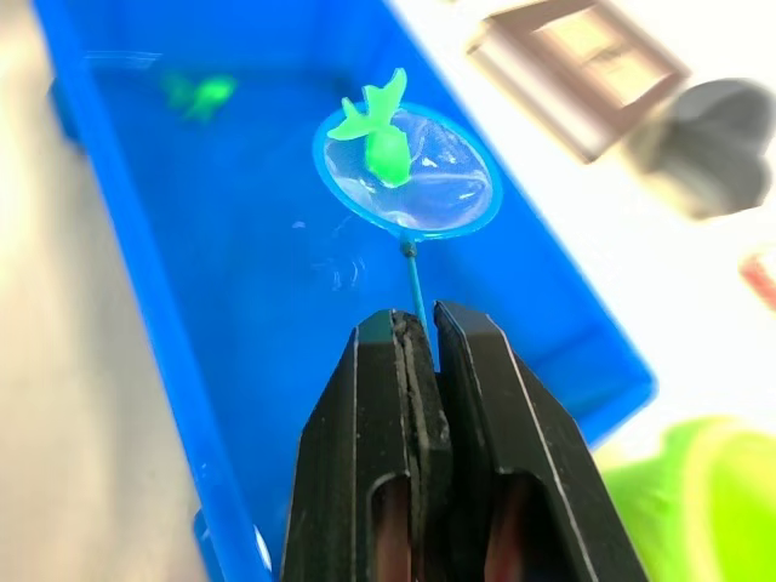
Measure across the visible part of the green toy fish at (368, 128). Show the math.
True size ~ 2.7 cm
Edges: (330, 130), (396, 127)
Apparent size = sqrt((396 - 330)**2 + (130 - 127)**2) = 66 px
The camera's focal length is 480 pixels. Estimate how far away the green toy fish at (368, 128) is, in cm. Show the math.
Depth = focal length * true size / apparent size = 480 * 2.7 / 66 = 19.6 cm
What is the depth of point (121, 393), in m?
0.186
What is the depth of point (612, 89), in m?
0.443
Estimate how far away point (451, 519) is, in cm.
6.2
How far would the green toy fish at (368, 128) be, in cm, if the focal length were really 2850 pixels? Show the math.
Depth = focal length * true size / apparent size = 2850 * 2.7 / 66 = 116.6 cm
